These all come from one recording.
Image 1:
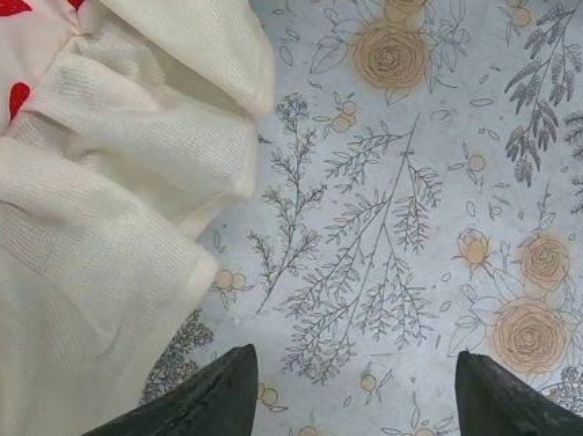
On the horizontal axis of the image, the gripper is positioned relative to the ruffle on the right.
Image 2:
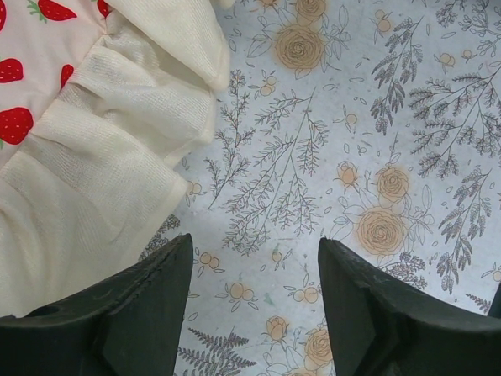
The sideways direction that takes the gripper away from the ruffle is right.
